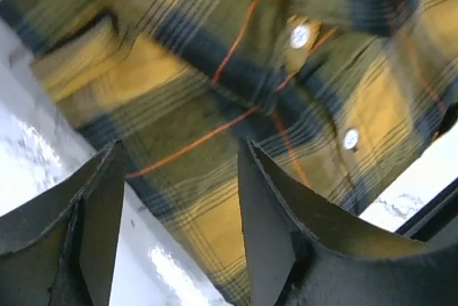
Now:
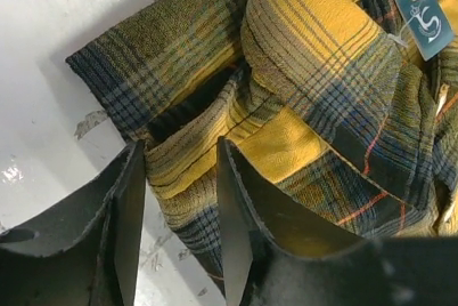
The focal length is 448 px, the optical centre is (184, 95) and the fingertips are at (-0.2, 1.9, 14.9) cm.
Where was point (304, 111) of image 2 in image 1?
[151, 33]
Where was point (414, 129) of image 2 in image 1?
[264, 52]
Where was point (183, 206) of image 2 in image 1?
[71, 107]
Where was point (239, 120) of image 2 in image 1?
[117, 47]
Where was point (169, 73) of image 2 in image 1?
[57, 11]
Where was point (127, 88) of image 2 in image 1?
[26, 22]
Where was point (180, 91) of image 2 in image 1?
[72, 26]
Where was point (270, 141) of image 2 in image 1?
[134, 59]
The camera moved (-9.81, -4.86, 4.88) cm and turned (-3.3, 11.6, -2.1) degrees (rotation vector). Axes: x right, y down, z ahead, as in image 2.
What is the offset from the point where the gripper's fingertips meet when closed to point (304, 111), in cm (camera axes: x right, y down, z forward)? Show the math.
In image 1: (151, 33)
Lens distortion: small
Corrected for the turn = (151, 33) rotated by (3.3, -11.6, 2.1) degrees = (59, 1)
Parallax in x = 59 − 304 = -245 px
Pixels from centre = 59 − 184 = -125 px
Depth = (focal length × move right − pixels from centre × move ahead) / parallax = (448 × (-9.81) − (-125) × 4.88) / (-245) = (-4394.88 − (-610)) / (-245) = -3784.88 / (-245) = 15.4 cm
Right of the camera = (x − centre x) × depth / focal length = (304 − 184) × 15.4 / 448 = 4.1 cm
Down from the camera = (y − centre y) × depth / focal length = (111 − 95) × 15.4 / 448 = 0.6 cm
Offset = (right, down, depth) − fingertips = (4.1, 0.6, 15.4) − (-0.2, 1.9, 14.9) = (4.3, -1.3, 0.5) cm
Would the fingertips close on that exact spot? maybe
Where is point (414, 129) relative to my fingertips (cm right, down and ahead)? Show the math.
In image 1: (264, 52)
Lens distortion: small
Corrected for the turn = (264, 52) rotated by (3.3, -11.6, 2.1) degrees = (175, 28)
Parallax in x = 175 − 414 = -239 px
Pixels from centre = 175 − 184 = -9 px
Depth = (focal length × move right − pixels from centre × move ahead) / parallax = (448 × (-9.81) − (-9) × 4.88) / (-239) = (-4394.88 − (-43.92)) / (-239) = -4350.96 / (-239) = 18.2 cm
Right of the camera = (x − centre x) × depth / focal length = (414 − 184) × 18.2 / 448 = 9.3 cm
Down from the camera = (y − centre y) × depth / focal length = (129 − 95) × 18.2 / 448 = 1.4 cm
Offset = (right, down, depth) − fingertips = (9.3, 1.4, 18.2) − (-0.2, 1.9, 14.9) = (9.5, -0.5, 3.3) cm
Would the fingertips close on that exact spot? no
